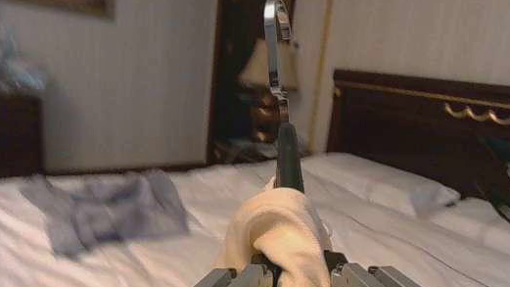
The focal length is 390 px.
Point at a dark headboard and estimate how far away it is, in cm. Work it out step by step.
Pixel: (411, 123)
Edge pixels: (455, 187), (465, 82)
Size in the image = √((465 - 455)² + (187 - 82)²) = 105 px
Real size ≈ 53.3 cm
Distance from the camera = focal length · real size / size in the image = 390 · 53.3 / 105 = 198.0 cm
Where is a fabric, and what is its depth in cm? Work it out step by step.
Pixel: (137, 207)
Edge pixels: (48, 216), (184, 210)
Size in the image = √((184 - 48)² + (216 - 210)²) = 136 px
Real size ≈ 41.9 cm
Distance from the camera = focal length · real size / size in the image = 390 · 41.9 / 136 = 120.2 cm
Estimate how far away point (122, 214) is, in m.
1.118
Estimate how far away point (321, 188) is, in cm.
173.4
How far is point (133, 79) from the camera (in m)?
3.497
